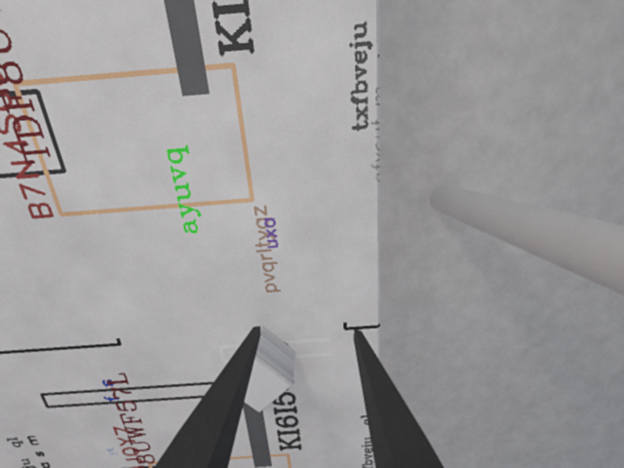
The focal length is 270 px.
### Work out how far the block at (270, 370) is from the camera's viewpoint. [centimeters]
Maybe 15.9 cm.

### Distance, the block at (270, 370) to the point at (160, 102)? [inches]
I get 6.5 in.

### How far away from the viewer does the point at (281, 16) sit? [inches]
Its depth is about 5.3 in.

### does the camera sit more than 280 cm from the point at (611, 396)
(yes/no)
No

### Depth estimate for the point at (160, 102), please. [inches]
It's about 5.7 in away.

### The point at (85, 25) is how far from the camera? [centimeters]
I'd say 13.5 cm.

